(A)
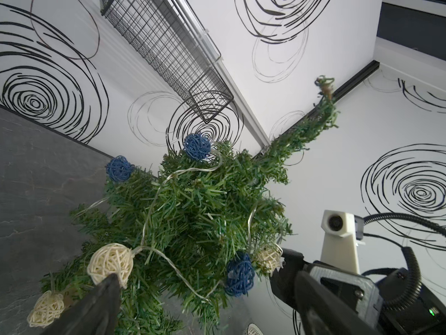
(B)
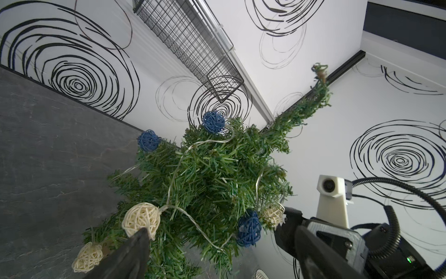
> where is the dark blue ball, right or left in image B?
Left.
